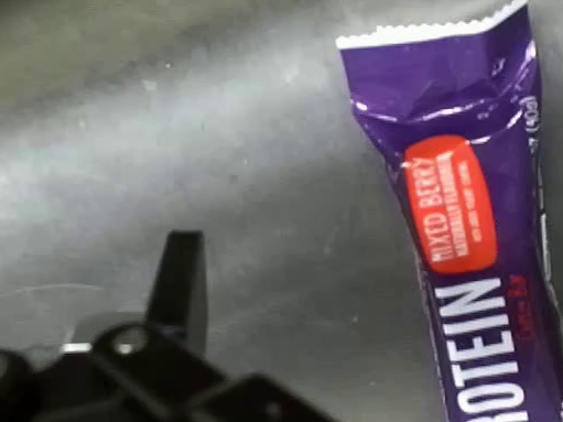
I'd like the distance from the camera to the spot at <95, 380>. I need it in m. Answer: The camera is 0.113 m from the spot at <95, 380>.
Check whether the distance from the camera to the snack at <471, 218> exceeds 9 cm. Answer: Yep
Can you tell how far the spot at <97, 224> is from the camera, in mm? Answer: Approximately 239 mm.
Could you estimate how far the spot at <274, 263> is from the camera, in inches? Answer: Maybe 9.3 in.
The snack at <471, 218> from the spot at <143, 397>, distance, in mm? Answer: Just about 125 mm.
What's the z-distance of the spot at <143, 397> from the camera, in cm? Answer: Estimated at 10.2 cm.
